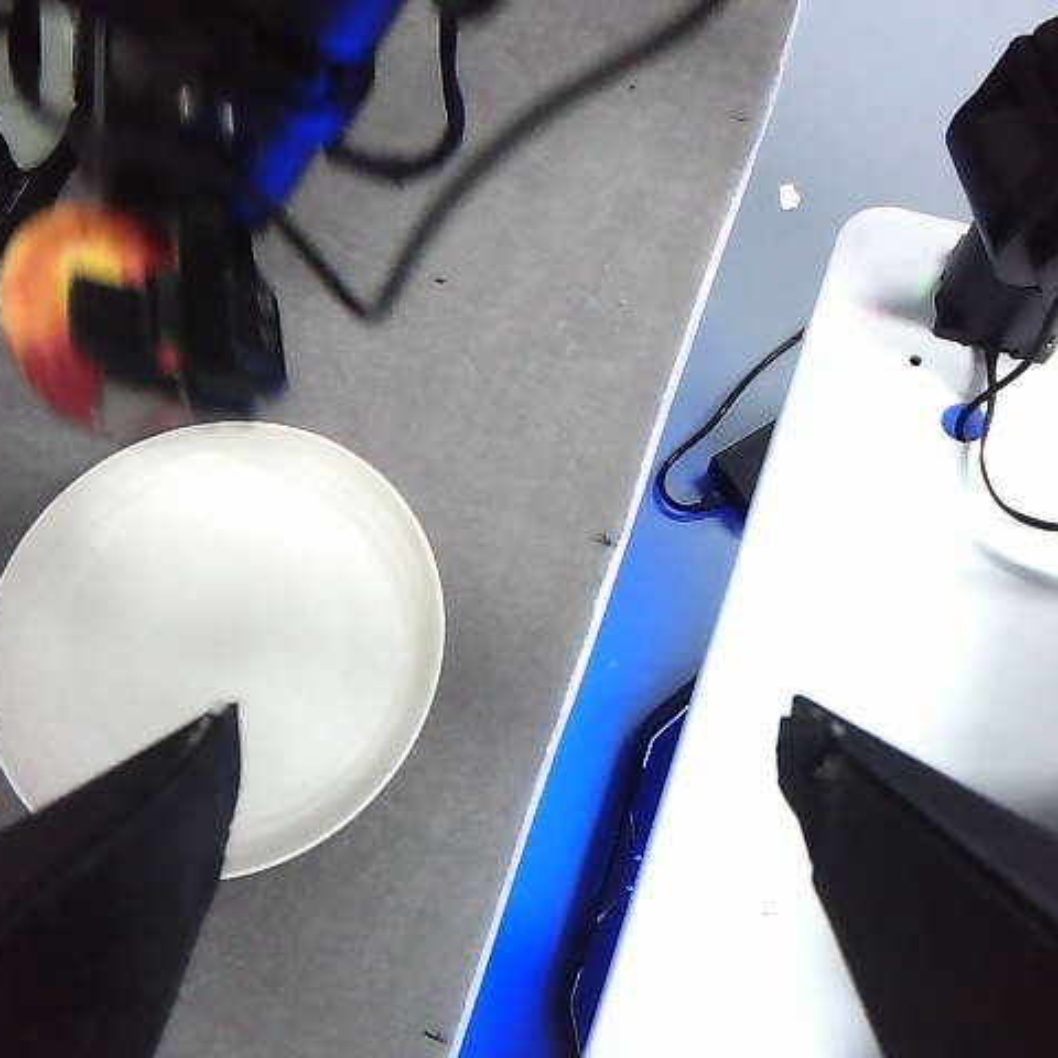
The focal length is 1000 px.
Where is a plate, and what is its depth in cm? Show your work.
Pixel: (239, 563)
Endpoints: (10, 563), (427, 711)
Apparent size = sqrt((427 - 10)^2 + (711 - 563)^2) = 442 px
Actual size: about 19.7 cm
Depth = focal length * actual size / apparent size = 1000 * 19.7 / 442 = 44.6 cm
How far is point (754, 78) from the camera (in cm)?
54.0
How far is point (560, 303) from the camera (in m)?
0.503
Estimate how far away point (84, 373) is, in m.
0.290
